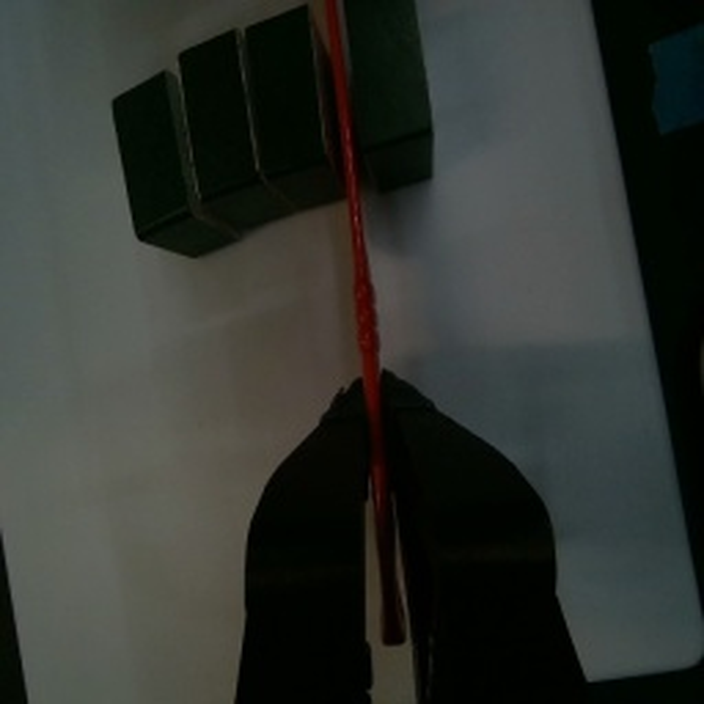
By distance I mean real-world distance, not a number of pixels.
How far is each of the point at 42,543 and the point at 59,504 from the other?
0.017 meters

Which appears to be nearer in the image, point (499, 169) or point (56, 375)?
point (499, 169)

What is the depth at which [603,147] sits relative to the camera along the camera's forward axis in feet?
0.486

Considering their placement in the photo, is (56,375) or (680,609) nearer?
(680,609)

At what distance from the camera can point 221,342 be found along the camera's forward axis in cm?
18.0

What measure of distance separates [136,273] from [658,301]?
20.3 centimetres

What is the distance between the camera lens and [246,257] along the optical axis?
176 millimetres

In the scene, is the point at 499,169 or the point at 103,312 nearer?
the point at 499,169

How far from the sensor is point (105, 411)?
190 millimetres

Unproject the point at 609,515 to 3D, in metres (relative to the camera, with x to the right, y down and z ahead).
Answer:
(0.090, 0.043, 0.151)

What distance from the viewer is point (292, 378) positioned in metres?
0.174

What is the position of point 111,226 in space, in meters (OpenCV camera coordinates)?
(-0.106, -0.041, 0.186)

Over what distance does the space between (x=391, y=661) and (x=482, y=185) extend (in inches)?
5.45

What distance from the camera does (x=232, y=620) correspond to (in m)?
0.180

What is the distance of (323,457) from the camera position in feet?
0.301

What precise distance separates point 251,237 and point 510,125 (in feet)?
0.340

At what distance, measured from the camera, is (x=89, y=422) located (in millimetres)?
192

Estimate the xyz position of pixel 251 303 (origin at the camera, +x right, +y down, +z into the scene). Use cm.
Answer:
(-4.2, -1.5, 17.7)

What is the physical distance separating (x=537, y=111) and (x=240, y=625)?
0.622ft

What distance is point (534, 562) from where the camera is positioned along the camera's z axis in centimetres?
7.1
